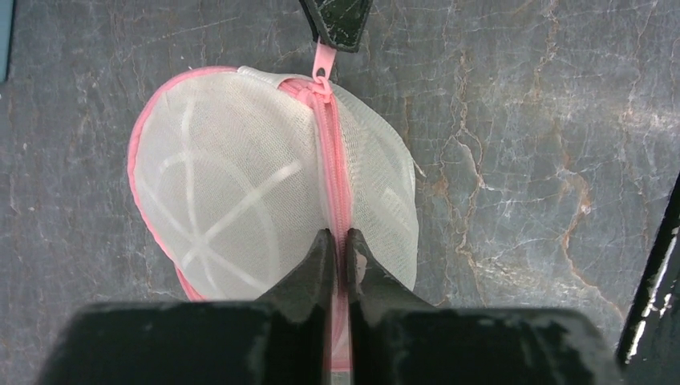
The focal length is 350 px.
Question: How far forward is the laundry bag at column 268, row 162, measured from the fingertips along where the gripper points?
Answer: 23 mm

Question: My fingers vs the laundry bag: how far apart, left to right?
Answer: left: 31 mm

